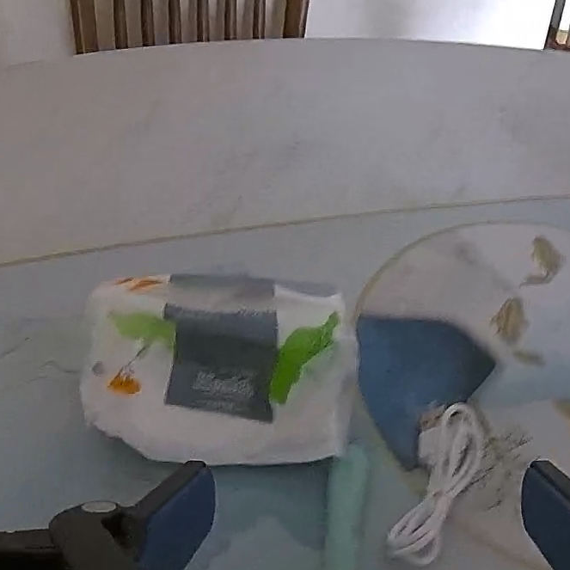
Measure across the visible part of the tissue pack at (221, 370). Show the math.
Real span ≈ 10.8 cm
Opposite edges: (87, 360), (353, 380)
Span in the image = √((353 - 87)² + (380 - 360)²) = 267 px
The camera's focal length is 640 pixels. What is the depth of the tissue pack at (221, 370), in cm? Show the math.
Depth = focal length × real span / span in the image = 640 × 10.8 / 267 = 25.9 cm
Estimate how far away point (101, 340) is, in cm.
24.2
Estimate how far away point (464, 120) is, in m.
0.510
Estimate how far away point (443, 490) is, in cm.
25.2
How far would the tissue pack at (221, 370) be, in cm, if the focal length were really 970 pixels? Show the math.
Depth = focal length × real span / span in the image = 970 × 10.8 / 267 = 39.2 cm
